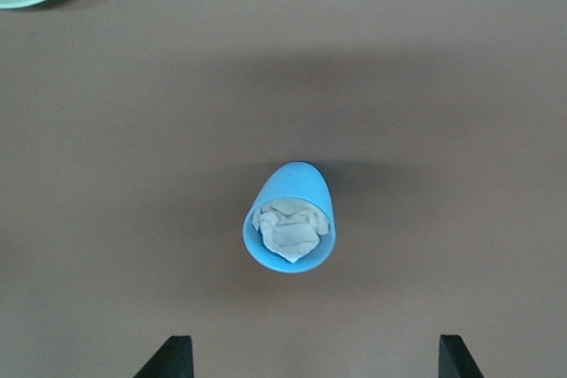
1. what is distance of the paper-stuffed blue cup to the camera
In inches, please.
Around 15.7 inches.
2. What lateral offset separates the paper-stuffed blue cup from the gripper's fingertips? In inches, please.
Left by 1.7 inches.
